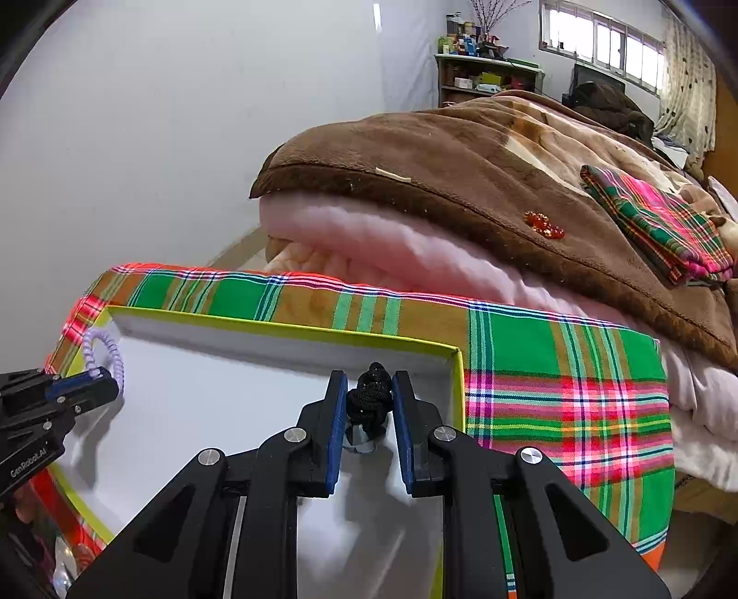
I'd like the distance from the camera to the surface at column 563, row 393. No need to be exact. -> ~0.13 m
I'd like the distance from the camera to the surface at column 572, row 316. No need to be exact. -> ~0.16 m
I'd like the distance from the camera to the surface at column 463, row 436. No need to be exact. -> ~0.07 m
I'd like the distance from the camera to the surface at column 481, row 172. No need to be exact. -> ~0.30 m
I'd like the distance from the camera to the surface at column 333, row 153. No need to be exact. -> ~0.30 m
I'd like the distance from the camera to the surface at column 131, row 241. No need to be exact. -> ~0.63 m
